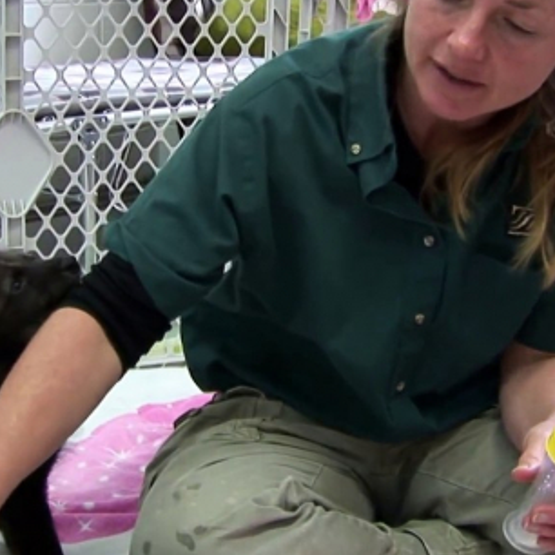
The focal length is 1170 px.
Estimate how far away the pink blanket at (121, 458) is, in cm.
163.1
